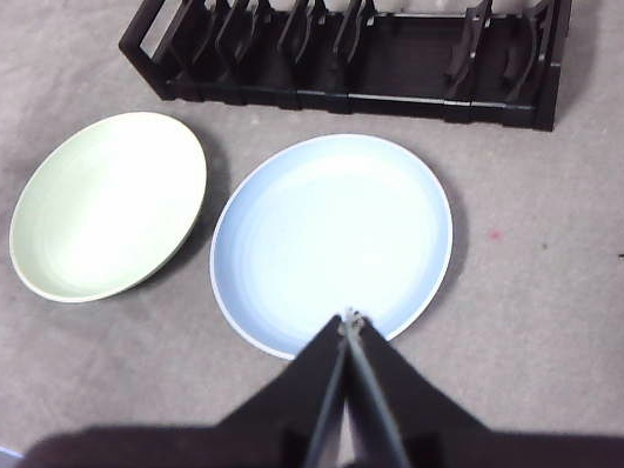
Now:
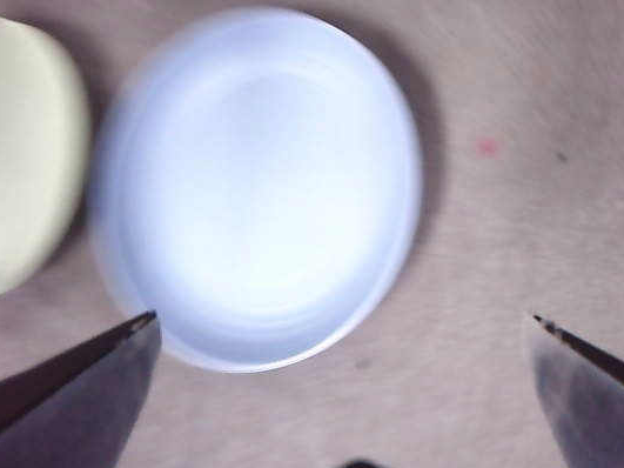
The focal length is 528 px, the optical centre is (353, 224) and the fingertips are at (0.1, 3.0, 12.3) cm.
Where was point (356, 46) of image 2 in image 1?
[416, 159]
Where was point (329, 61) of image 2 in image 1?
[394, 169]
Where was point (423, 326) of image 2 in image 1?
[444, 349]
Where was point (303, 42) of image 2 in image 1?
[380, 155]
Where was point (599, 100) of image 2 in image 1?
[568, 214]
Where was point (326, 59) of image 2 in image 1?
[392, 168]
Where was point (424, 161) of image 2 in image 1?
[454, 240]
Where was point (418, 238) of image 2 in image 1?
[446, 288]
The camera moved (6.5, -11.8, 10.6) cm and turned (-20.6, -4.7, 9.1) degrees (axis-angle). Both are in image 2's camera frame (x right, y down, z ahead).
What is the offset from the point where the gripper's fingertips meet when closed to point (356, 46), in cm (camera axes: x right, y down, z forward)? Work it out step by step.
Same point in image 1: (416, 159)
Lens distortion: small
Without the rotation = (416, 159) rotated by (20.6, 4.7, -9.1) degrees = (442, -69)
Parallax in y = -69 - 46 = -115 px
Pixels from centre = -69 - 224 = -293 px
Depth = (focal length * move down - pixels from centre * move ahead) / parallax = (528 * (-11.8) - (-293) * 10.6) / (-115) = (-6230.4 - (-3105.8)) / (-115) = -3124.6 / (-115) = 27.2 cm
Right of the camera = (x - centre x) * depth / focal length = (356 - 353) * 27.2 / 528 = 0.2 cm
Down from the camera = (y - centre y) * depth / focal length = (46 - 224) * 27.2 / 528 = -9.2 cm
From the fingertips = (right, down, depth) - fingertips = (0.2, -9.2, 27.2) - (0.1, 3.0, 12.3) = (0.1, -12.2, 14.9) cm
Would the fingertips close on that exact spot? no
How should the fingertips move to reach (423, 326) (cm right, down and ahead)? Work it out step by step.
Same point in image 1: (444, 349)
Lens distortion: small
Without the rotation = (444, 349) rotated by (20.6, 4.7, -9.1) degrees = (492, 138)
Parallax in y = 138 - 326 = -188 px
Pixels from centre = 138 - 224 = -86 px
Depth = (focal length * move down - pixels from centre * move ahead) / parallax = (528 * (-11.8) - (-86) * 10.6) / (-188) = (-6230.4 - (-911.6)) / (-188) = -5318.8 / (-188) = 28.3 cm
Right of the camera = (x - centre x) * depth / focal length = (423 - 353) * 28.3 / 528 = 3.8 cm
Down from the camera = (y - centre y) * depth / focal length = (326 - 224) * 28.3 / 528 = 5.5 cm
From the fingertips = (right, down, depth) - fingertips = (3.8, 5.5, 28.3) - (0.1, 3.0, 12.3) = (3.7, 2.5, 16.0) cm
Would the fingertips close on that exact spot? no
